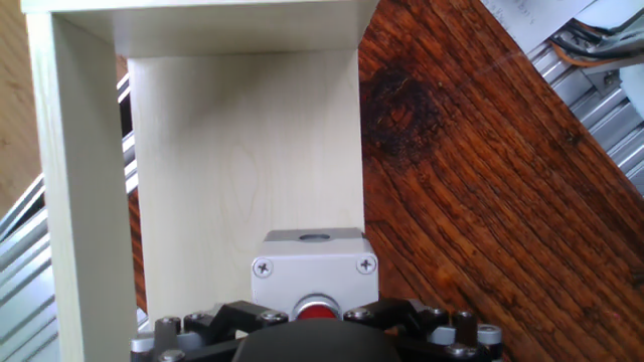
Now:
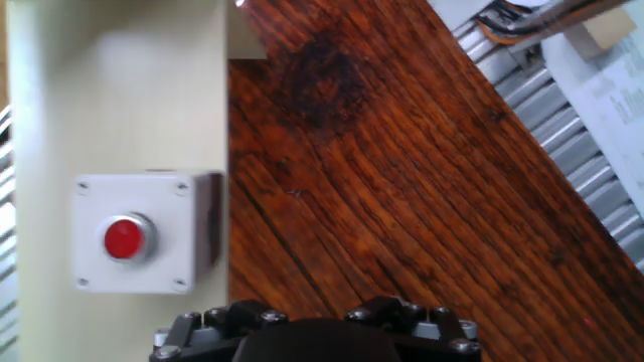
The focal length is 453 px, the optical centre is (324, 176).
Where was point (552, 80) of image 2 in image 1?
[627, 100]
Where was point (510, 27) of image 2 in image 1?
[589, 51]
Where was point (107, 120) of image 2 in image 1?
[241, 181]
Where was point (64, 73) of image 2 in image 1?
[195, 135]
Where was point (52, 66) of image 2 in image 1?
[182, 128]
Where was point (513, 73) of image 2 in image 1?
[588, 94]
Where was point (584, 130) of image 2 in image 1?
out of view
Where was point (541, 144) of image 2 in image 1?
[618, 164]
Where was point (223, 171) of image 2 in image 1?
[362, 226]
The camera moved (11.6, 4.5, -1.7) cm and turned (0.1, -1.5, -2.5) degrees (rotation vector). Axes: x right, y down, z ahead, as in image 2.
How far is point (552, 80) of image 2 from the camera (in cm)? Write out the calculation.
Match in image 1: (627, 100)
Lens distortion: small
Corrected for the turn = (627, 100) rotated by (-0.1, 1.5, 2.5) degrees = (647, 113)
Disparity in x = 647 − 552 = 95 px
Pixels from centre = 647 − 324 = 323 px
Depth = (focal length × move right − pixels from centre × move ahead) ÷ disparity = (453 × 11.6 − 323 × (-1.7)) ÷ 95 = (5254.8 − (-549.1)) ÷ 95 = 5803.9 ÷ 95 = 61.1 cm
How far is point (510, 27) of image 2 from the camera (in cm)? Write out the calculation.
Match in image 1: (589, 51)
Lens distortion: small
Corrected for the turn = (589, 51) rotated by (-0.1, 1.5, 2.5) degrees = (610, 62)
Disparity in x = 610 − 510 = 100 px
Pixels from centre = 610 − 324 = 286 px
Depth = (focal length × move right − pixels from centre × move ahead) ÷ disparity = (453 × 11.6 − 286 × (-1.7)) ÷ 100 = (5254.8 − (-486.2)) ÷ 100 = 5741 ÷ 100 = 57.4 cm
